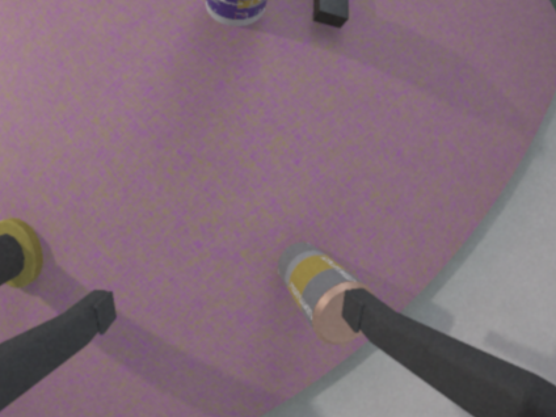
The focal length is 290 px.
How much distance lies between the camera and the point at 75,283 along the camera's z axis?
271 millimetres

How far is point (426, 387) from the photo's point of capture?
0.287m

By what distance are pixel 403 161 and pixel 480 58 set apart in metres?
0.276

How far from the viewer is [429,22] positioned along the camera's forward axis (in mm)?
331

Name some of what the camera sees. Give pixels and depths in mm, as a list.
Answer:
- can [319,290]: 201 mm

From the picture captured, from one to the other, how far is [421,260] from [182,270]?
0.315 metres

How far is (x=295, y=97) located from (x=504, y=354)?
15.77 inches

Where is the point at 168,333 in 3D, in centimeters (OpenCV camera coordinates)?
(-12.9, 15.2, 30.2)

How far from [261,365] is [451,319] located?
28.6 cm

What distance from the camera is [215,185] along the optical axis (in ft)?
0.969

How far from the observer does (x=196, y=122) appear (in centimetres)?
28.4

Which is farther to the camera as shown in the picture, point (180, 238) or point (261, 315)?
point (261, 315)

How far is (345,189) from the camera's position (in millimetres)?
326

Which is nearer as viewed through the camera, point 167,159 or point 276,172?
point 167,159

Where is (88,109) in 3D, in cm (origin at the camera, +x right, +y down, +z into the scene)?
(-20.7, -11.5, 25.5)

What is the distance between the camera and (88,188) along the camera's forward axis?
26.5 centimetres

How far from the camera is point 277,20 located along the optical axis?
0.288 meters
